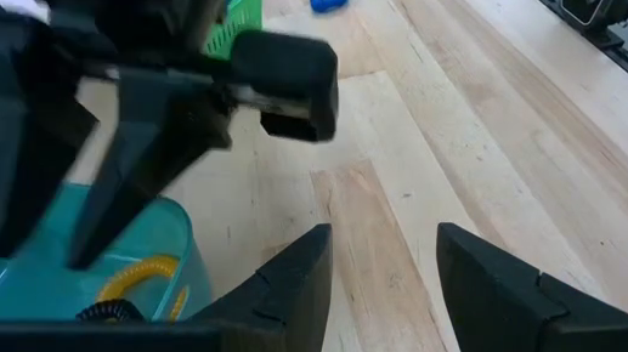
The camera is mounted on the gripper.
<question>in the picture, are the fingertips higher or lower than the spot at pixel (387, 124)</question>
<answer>In the picture, the fingertips appear lower than the spot at pixel (387, 124).</answer>
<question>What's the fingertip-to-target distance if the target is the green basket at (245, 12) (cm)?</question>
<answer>Estimated at 29.1cm.</answer>
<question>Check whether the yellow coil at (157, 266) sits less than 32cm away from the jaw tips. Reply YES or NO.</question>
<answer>YES</answer>
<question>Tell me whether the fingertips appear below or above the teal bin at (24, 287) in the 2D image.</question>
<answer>In the 2D image, the fingertips are above the teal bin at (24, 287).</answer>
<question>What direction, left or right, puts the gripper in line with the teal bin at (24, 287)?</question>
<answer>Left!</answer>
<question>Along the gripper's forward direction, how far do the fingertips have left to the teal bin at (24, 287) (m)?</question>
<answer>Close to 0.091m.</answer>
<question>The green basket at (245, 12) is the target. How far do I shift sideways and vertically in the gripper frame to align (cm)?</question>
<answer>Move 10.1cm to the left and 6.7cm up.</answer>
